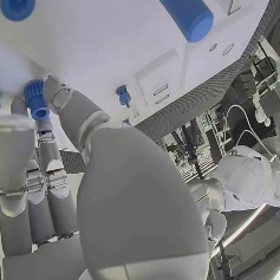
Judging by eye, the spot at column 186, row 110 is 482 mm from the camera.
Relative to the camera, the spot at column 100, row 85 sits at a depth of 160 mm.
The camera is separated from the spot at column 71, row 70 by 115 mm.
Measured from the camera, the spot at column 5, row 58 is 70 mm away.
Measured in 3D, the distance from the spot at column 217, row 71 to the spot at column 217, row 67 is 20 mm.
Measured point to point, the spot at column 71, row 70 and the spot at column 100, row 85 are 47 mm apart.
The 3D distance between the spot at column 186, row 110 and the spot at column 143, row 56 comes to 351 mm.
